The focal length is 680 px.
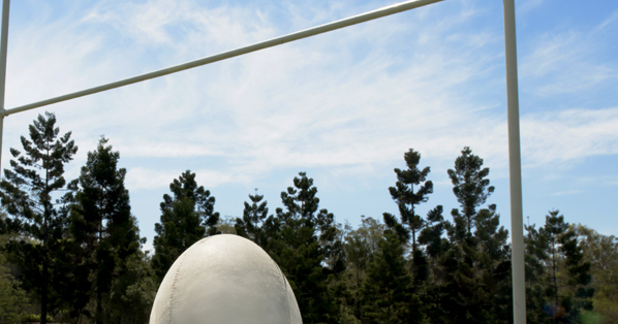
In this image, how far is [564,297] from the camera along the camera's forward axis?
37.5 metres

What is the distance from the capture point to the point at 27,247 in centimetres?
3552

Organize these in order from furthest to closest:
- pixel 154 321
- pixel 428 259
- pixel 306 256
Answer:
1. pixel 428 259
2. pixel 306 256
3. pixel 154 321

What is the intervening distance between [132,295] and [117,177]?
642 centimetres

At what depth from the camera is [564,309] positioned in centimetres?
3720

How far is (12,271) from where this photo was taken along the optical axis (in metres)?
36.3

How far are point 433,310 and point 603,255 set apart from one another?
21955 millimetres

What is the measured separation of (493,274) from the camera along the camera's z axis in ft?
118

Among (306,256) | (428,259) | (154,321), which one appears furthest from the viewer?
(428,259)

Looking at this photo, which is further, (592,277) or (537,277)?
(592,277)

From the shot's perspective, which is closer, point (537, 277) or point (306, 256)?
point (306, 256)

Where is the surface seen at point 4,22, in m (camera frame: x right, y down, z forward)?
(-5.35, -2.44, 11.92)

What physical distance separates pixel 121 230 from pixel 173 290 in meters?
34.1

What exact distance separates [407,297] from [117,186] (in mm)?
16175

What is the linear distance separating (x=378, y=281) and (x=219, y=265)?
32.0 m

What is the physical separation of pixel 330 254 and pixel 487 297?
9.06 metres

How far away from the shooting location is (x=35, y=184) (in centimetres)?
3705

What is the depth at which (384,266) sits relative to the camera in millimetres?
34020

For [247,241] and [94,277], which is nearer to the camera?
[247,241]

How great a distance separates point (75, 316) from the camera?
35773 millimetres

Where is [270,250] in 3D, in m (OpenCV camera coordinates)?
(-1.94, 4.41, 33.34)

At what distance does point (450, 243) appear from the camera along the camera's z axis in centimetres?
3649

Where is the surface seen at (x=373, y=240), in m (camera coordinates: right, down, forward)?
(4.44, 5.55, 47.21)
